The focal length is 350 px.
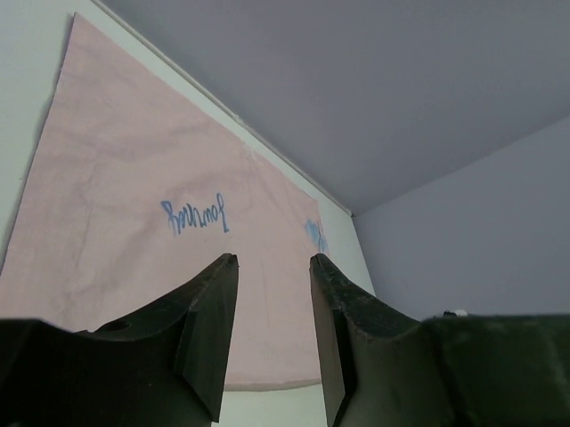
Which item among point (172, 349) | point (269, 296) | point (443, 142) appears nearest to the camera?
point (172, 349)

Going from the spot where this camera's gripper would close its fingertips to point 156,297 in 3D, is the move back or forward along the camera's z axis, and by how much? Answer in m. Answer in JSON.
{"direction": "forward", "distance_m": 0.180}

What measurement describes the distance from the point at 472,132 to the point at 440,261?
0.336 m

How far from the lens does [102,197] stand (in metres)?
0.328

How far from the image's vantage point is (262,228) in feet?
1.810

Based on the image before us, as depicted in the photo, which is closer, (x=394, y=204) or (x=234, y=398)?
(x=234, y=398)

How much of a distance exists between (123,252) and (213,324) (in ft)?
0.844

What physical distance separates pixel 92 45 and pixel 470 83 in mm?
695

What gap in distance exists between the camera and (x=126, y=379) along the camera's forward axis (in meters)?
0.053

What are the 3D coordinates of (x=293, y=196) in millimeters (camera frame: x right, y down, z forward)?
(12, -47, 729)

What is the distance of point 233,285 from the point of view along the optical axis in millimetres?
138

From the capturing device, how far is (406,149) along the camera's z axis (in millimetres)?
874

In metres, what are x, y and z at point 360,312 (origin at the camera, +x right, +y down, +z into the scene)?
(0.017, 0.022, 0.082)

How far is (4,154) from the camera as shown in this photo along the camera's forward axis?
0.272 metres

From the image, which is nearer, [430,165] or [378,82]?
[378,82]

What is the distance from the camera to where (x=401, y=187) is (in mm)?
1009

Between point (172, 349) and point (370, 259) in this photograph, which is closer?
point (172, 349)

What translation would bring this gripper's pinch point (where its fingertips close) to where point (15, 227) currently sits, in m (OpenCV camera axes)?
(-0.195, -0.010, 0.105)

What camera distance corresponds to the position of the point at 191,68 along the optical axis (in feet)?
1.975

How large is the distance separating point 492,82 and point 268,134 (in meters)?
0.486

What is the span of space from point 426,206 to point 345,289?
3.180 ft

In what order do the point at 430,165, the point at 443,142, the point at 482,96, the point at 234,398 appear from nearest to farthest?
the point at 234,398, the point at 482,96, the point at 443,142, the point at 430,165

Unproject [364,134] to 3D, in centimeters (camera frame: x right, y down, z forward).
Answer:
(17.8, -19.4, 80.6)

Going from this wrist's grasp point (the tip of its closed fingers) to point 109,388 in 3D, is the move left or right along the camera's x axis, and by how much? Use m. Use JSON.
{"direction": "left", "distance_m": 0.020}

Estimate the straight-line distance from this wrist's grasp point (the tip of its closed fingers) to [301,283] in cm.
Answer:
44.5

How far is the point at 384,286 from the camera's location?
3.207 ft

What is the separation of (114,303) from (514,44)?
0.797 metres
